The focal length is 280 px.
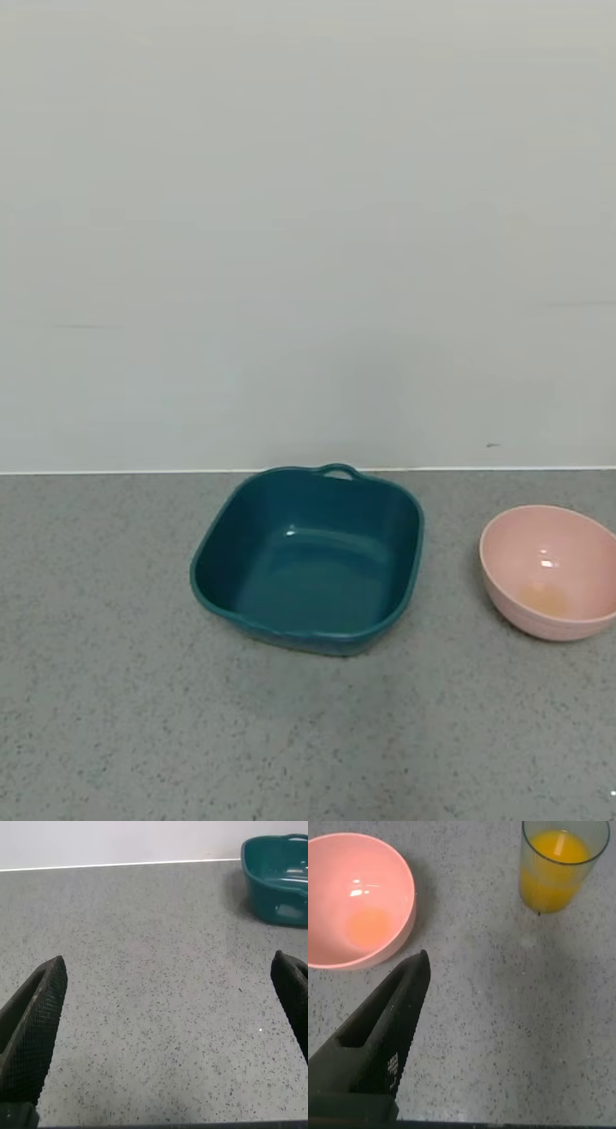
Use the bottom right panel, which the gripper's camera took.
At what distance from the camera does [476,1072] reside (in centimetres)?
30.1

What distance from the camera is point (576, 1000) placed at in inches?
12.12

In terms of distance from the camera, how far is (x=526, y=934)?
1.104ft

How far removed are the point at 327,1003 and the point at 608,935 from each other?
1.130 ft

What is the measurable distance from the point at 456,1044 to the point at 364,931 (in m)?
0.172

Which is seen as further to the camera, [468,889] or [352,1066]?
[468,889]

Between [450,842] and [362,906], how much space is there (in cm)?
14.4

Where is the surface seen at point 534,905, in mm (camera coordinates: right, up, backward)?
(88, 84, -325)

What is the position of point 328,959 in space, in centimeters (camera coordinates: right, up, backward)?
(-13.4, 1.6, -31.0)

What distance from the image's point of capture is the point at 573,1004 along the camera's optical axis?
0.307 metres

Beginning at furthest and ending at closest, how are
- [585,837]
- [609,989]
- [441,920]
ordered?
1. [441,920]
2. [609,989]
3. [585,837]

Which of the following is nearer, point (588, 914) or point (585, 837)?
point (585, 837)

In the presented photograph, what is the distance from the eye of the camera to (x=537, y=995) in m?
0.315

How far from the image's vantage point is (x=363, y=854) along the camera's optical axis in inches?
12.79

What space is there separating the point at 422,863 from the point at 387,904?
0.078 meters

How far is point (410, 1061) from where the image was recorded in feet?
1.027

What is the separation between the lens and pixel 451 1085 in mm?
301

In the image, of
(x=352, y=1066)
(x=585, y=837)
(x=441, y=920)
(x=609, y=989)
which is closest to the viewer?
(x=352, y=1066)

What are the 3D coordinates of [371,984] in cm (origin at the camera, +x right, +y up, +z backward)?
(-10.2, -1.2, -34.1)

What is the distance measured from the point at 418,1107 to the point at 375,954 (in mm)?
164

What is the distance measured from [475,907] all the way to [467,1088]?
214 millimetres

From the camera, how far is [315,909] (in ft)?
1.119

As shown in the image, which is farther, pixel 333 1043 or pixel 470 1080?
pixel 470 1080
